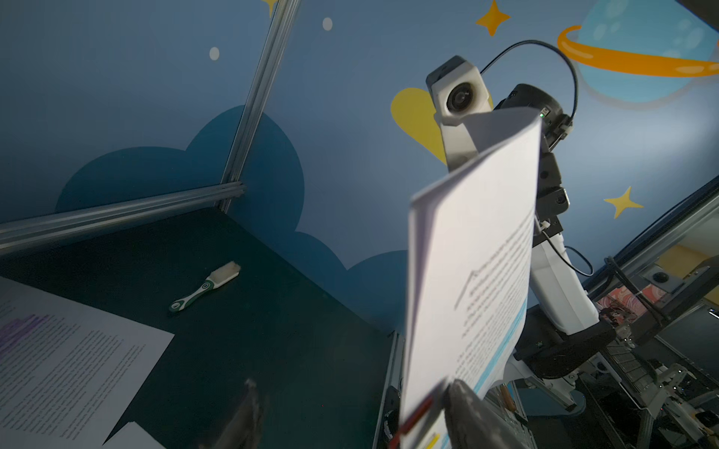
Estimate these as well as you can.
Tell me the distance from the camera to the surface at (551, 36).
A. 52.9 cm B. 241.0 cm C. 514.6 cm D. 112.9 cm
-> A.
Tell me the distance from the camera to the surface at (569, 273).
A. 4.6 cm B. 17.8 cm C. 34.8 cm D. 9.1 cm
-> C.
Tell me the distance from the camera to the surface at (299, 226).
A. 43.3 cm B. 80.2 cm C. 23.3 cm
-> B.
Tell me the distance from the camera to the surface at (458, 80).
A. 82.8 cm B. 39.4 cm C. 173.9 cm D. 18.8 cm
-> D.
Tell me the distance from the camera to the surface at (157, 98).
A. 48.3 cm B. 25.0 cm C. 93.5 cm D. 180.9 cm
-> A.
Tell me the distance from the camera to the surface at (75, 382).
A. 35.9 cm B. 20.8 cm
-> A.
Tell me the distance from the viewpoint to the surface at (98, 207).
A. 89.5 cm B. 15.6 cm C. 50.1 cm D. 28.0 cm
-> C.
